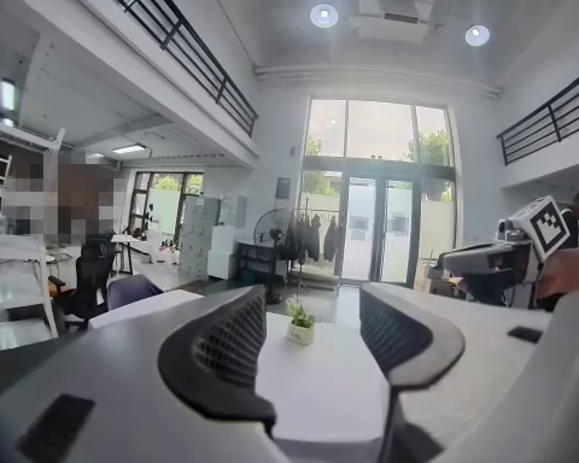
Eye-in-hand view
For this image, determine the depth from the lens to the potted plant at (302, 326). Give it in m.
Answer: 0.84m
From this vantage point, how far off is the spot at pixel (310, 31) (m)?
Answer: 2.72m
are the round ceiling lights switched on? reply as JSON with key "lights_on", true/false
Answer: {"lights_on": true}
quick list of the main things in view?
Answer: A gripper, a potted plant, white tables, an office chair, a fan, a rack of hanging clothes and lockers.
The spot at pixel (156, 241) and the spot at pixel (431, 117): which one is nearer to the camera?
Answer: The spot at pixel (431, 117)
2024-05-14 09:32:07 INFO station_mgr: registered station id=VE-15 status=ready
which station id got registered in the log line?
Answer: VE-15
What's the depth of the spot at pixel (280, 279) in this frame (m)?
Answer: 3.85m
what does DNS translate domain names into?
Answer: IP addresses
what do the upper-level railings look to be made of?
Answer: They look like dark painted metal.
